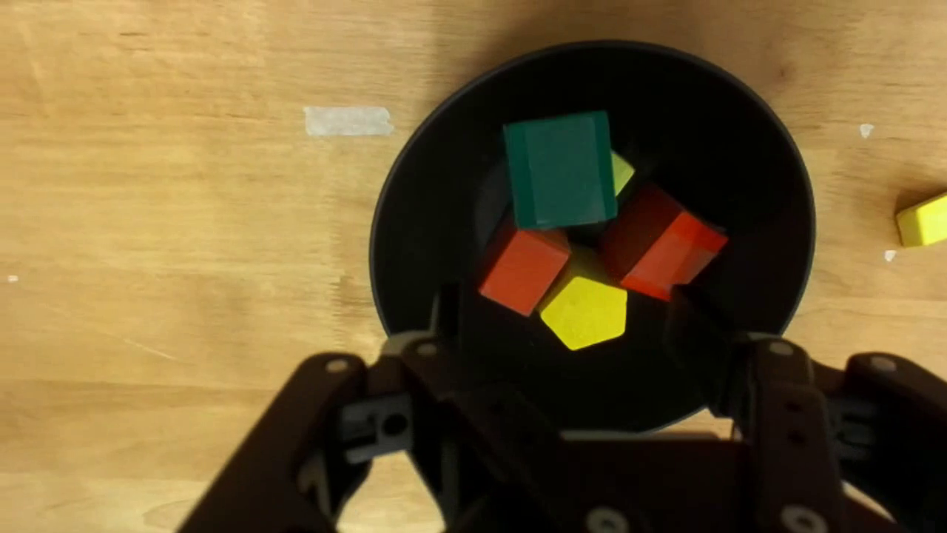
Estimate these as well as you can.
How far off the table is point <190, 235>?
~0.000 meters.
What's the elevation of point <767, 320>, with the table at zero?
~0.061 meters.
